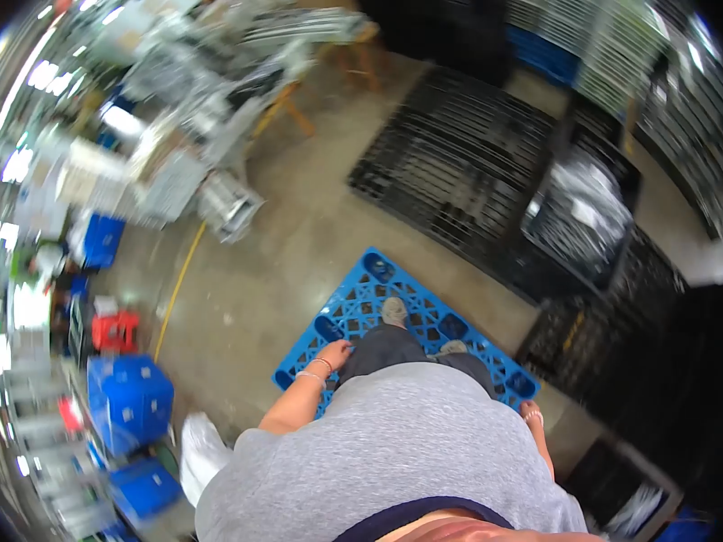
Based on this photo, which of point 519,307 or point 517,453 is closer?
point 517,453

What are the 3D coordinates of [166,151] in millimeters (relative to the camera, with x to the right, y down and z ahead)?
(-1018, -643, 1101)

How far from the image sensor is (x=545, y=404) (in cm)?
114.5

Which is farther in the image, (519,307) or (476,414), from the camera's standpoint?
(519,307)

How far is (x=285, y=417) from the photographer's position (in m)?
0.38

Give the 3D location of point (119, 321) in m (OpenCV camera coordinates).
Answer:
(-2.710, 0.529, 2.198)

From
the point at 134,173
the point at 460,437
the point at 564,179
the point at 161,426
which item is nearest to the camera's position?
the point at 460,437

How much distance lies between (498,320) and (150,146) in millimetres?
2077

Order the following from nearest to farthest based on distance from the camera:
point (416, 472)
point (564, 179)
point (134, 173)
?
point (416, 472) < point (564, 179) < point (134, 173)

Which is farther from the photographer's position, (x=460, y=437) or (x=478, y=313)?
(x=478, y=313)

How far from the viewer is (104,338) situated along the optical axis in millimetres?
1813

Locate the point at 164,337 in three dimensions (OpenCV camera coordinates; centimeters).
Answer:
(-184.8, 60.2, 207.8)

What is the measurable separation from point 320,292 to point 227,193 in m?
0.83

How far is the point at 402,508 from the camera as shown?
0.14 meters

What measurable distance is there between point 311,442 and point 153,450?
3101 millimetres

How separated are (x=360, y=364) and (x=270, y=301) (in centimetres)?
141.6

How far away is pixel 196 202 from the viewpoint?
1.47 m

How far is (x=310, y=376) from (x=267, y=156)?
167.0 cm

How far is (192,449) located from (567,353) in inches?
93.99

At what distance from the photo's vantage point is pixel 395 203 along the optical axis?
143.9 cm

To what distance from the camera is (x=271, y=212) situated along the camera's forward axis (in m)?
1.74

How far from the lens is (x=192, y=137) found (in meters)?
1.18

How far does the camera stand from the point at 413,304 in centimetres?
136.1
